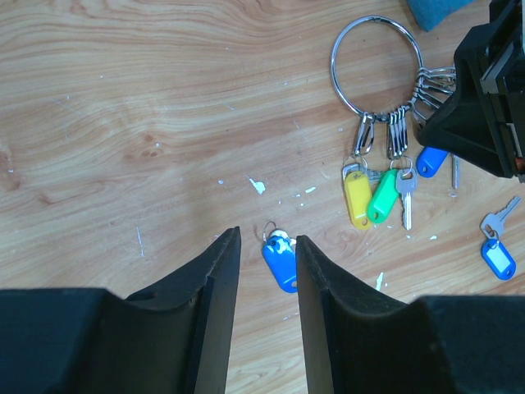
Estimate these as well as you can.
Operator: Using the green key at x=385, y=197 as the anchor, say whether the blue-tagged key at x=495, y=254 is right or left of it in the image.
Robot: Right
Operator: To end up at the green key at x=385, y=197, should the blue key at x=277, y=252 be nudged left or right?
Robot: Right
